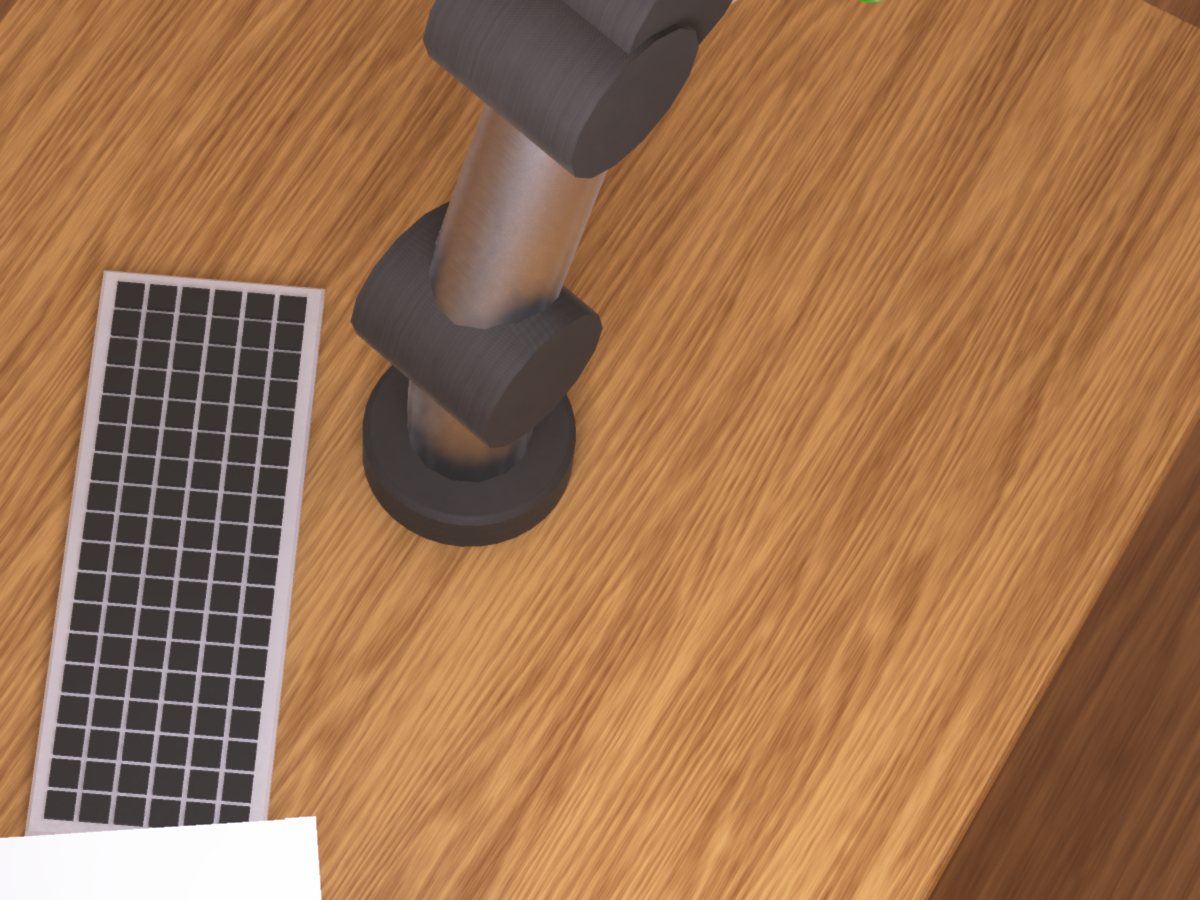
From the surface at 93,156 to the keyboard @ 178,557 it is 0.28 m.
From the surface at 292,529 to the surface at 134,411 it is 0.12 m.
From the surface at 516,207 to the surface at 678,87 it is 0.11 m.
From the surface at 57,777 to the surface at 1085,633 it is 1.14 m.
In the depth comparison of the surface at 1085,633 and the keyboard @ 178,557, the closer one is the keyboard @ 178,557.
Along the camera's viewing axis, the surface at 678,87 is 2.00 m out.
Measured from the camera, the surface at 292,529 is 2.26 m away.
